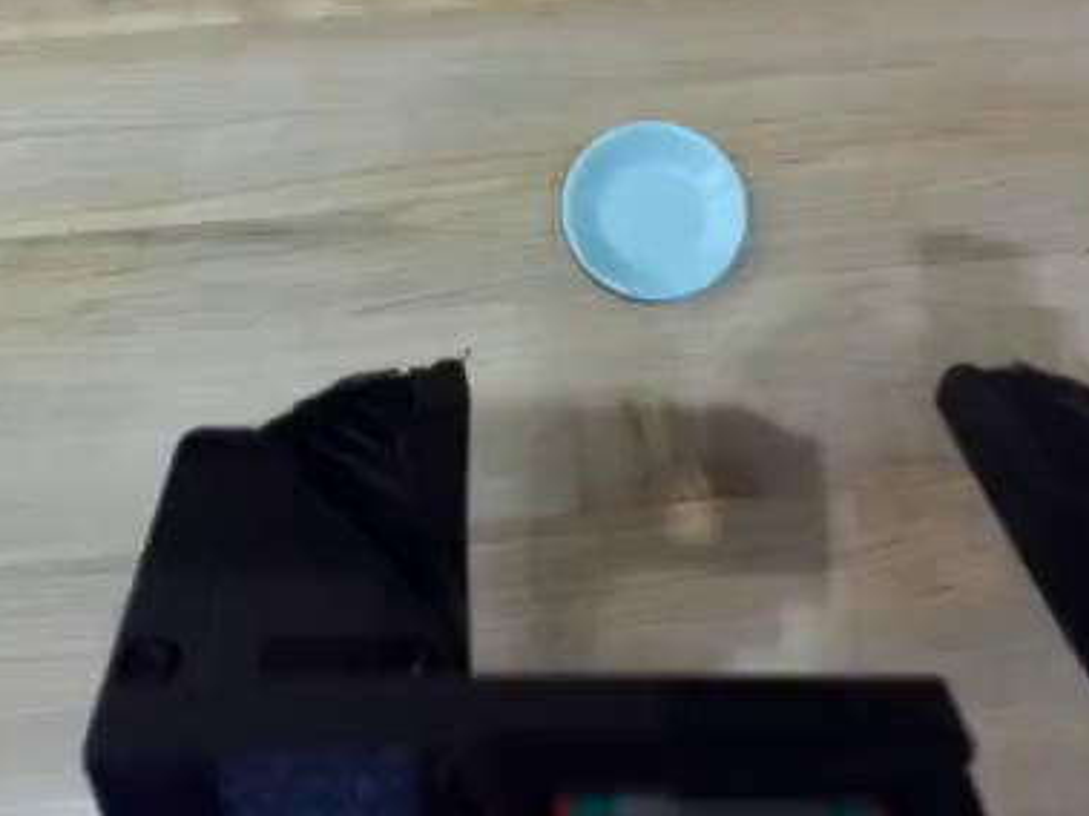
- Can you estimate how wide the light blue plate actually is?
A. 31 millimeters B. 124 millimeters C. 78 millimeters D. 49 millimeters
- C
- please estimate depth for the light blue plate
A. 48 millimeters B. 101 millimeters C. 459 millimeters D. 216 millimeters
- C
